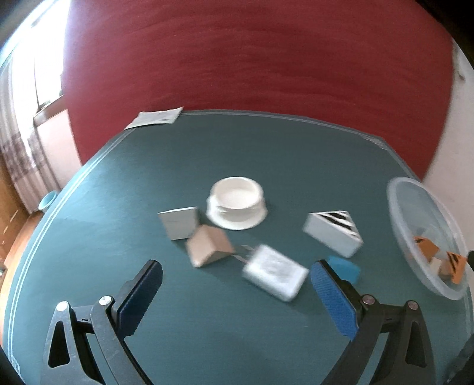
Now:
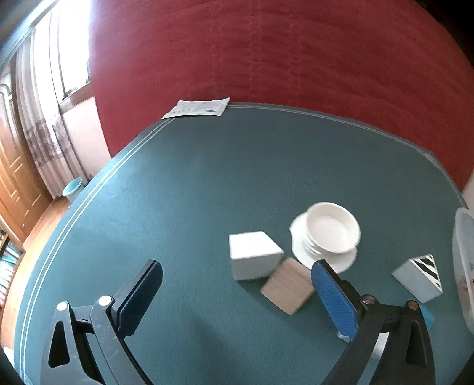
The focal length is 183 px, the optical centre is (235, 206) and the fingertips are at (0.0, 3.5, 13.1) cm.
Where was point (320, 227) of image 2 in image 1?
[228, 194]
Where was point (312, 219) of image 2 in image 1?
[221, 188]
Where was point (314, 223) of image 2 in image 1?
[223, 191]
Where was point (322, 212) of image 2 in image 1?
[230, 183]
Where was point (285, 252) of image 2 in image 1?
[201, 214]
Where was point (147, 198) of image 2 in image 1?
[110, 191]
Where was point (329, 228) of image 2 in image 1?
[236, 194]
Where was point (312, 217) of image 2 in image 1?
[221, 187]
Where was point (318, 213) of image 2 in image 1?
[227, 184]
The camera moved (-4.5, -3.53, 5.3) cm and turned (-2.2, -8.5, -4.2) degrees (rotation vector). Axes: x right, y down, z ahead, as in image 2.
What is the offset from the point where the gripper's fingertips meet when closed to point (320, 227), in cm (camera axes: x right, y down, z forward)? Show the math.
Match in image 1: (228, 194)
Lens distortion: too large to triangulate
Depth ≈ 13.7 cm
Right of the camera ≈ 6.9 cm
Down from the camera ≈ 1.7 cm
From the fingertips = (right, down, depth) - fingertips = (6.9, 1.7, 13.7) - (0.0, 3.5, 13.1) = (6.9, -1.8, 0.6) cm
Is that point where the fingertips would close? no
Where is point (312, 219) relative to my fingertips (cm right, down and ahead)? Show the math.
Match in image 1: (221, 188)
Lens distortion: too large to triangulate
Depth ≈ 13.9 cm
Right of the camera ≈ 6.2 cm
Down from the camera ≈ 1.0 cm
From the fingertips = (right, down, depth) - fingertips = (6.2, 1.0, 13.9) - (0.0, 3.5, 13.1) = (6.2, -2.5, 0.8) cm
Is that point where the fingertips would close? no
